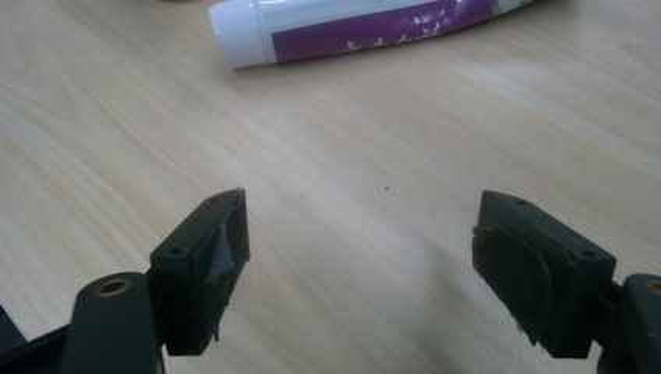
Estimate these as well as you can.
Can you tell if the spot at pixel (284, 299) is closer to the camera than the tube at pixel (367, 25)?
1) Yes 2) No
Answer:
1)
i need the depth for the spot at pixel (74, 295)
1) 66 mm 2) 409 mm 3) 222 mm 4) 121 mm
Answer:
4)
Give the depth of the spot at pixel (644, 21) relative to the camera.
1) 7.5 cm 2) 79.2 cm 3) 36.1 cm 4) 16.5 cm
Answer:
4)
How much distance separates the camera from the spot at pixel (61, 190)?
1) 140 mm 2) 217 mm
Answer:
1)
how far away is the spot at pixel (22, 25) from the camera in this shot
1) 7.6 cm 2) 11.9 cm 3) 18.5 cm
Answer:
3)
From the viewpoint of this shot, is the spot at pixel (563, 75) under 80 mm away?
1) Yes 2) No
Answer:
2)
